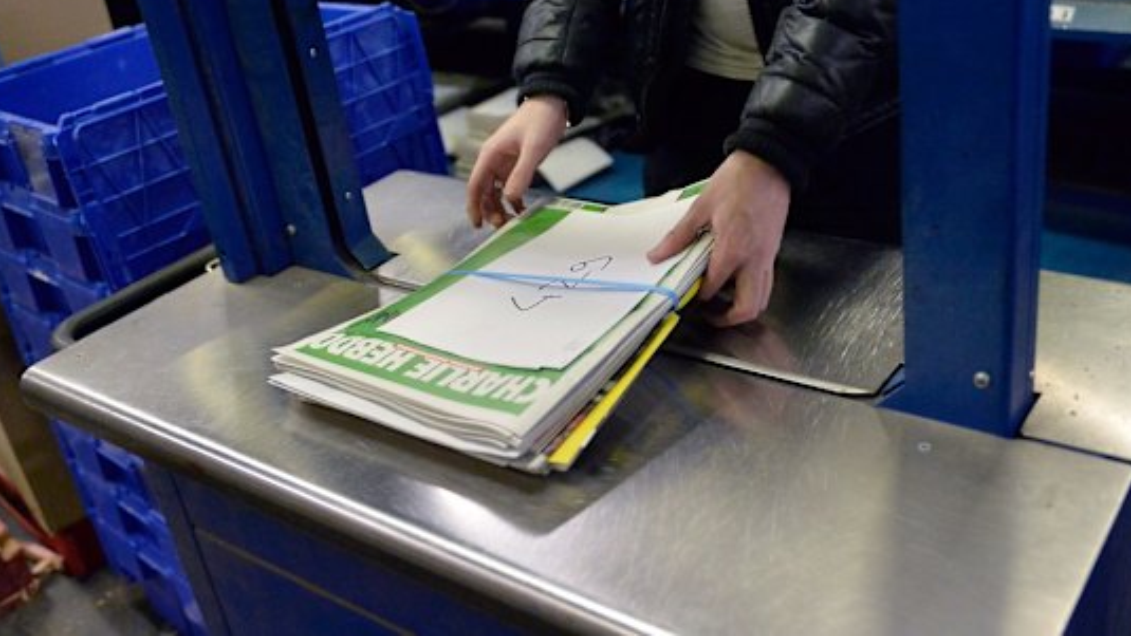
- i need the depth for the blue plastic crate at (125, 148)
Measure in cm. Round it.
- about 189 centimeters
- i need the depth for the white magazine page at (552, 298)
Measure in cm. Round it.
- about 139 centimeters
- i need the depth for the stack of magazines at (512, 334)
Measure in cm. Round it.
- about 135 centimeters
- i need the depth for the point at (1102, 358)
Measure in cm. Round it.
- about 130 centimeters
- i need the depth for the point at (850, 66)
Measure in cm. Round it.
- about 135 centimeters
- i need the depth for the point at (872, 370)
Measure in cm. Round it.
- about 134 centimeters
